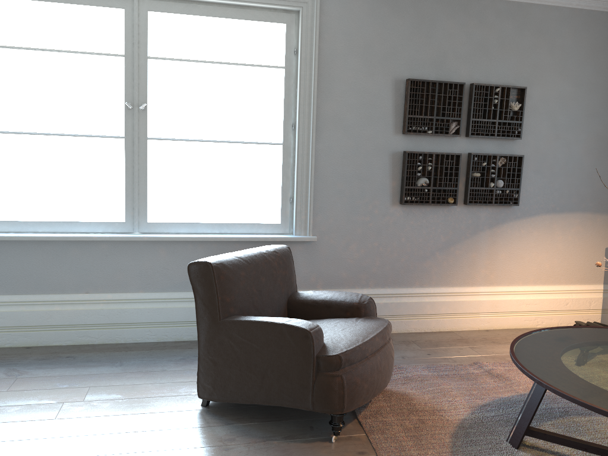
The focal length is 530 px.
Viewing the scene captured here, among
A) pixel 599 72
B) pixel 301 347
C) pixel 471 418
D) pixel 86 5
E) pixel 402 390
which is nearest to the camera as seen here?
pixel 301 347

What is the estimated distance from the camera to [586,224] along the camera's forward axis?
14.8 ft

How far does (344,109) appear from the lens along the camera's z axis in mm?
3965

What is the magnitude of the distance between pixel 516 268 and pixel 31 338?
377cm

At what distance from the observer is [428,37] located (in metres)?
4.04

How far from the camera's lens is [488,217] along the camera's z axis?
4319mm

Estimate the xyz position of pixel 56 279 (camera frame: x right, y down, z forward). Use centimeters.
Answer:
(-172, 38, 366)

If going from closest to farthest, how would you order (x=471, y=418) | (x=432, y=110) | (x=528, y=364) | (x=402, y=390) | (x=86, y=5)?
(x=528, y=364) < (x=471, y=418) < (x=402, y=390) < (x=86, y=5) < (x=432, y=110)

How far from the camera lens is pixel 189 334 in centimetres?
385

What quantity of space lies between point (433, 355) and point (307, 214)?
1.36 metres

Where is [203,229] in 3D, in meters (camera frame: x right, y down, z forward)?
(-0.74, 0.04, 3.88)

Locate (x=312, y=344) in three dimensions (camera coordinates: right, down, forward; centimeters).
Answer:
(4, 55, 241)

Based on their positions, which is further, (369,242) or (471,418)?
(369,242)

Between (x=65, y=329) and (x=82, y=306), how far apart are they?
192 millimetres

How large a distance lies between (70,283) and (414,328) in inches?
103

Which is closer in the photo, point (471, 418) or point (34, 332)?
point (471, 418)

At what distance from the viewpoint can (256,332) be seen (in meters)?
2.55

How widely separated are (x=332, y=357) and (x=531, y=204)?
2765mm

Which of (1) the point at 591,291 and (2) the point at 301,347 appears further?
(1) the point at 591,291

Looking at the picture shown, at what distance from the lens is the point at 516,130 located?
422 cm

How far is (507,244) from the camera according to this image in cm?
438

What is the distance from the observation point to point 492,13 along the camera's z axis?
4135mm

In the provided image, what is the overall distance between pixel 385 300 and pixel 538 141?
1821 millimetres
